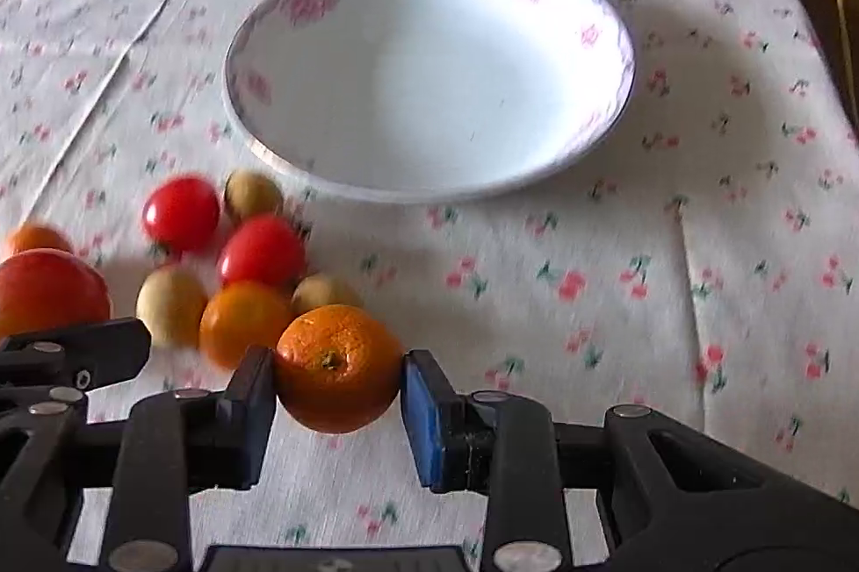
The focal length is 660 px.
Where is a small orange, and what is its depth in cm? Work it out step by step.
Pixel: (341, 369)
Opposite edges: (284, 330), (387, 409)
Span in pixels = sqrt((387 - 284)**2 + (409 - 330)**2) = 130 px
True span ~ 2.8 cm
Depth = focal length * true span / span in pixels = 660 * 2.8 / 130 = 14.2 cm
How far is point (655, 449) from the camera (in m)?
0.079
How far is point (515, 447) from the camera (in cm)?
8.2
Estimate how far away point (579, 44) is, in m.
0.287
